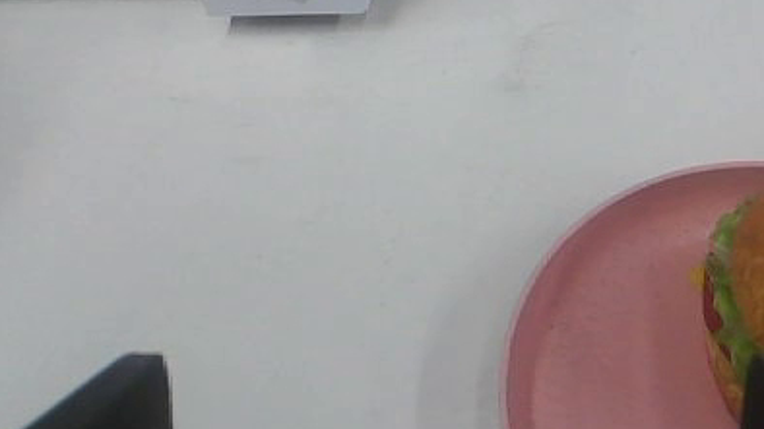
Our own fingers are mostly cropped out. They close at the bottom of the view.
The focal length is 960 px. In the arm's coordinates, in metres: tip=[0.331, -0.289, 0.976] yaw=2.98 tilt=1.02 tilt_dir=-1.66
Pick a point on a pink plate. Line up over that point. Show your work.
Pink plate: at (619, 428)
Spot straight below the gripper: below the picture
Gap right in the picture ≈ 0.042 m
Gap up in the picture ≈ 0.095 m
Picture right, in the arm's axes = (cos(yaw), sin(yaw)) = (cos(2.98), sin(2.98)) = (-0.987, 0.161)
Picture up, in the arm's axes = (-sin(yaw), cos(yaw)) = (-0.161, -0.987)
Move = gap right × picture right + gap up × picture up = 0.042 × (-0.987, 0.161) + 0.095 × (-0.161, -0.987) = (-0.057, -0.087) m
Target = tip + move = (0.331, -0.289) + (-0.057, -0.087) = (0.274, -0.376) m
Distance to move = √((-0.057)² + (-0.087)²) = 0.104 m
Lined up before moving (within 0.02 m)? 0.104 ≥ 0.02, so no
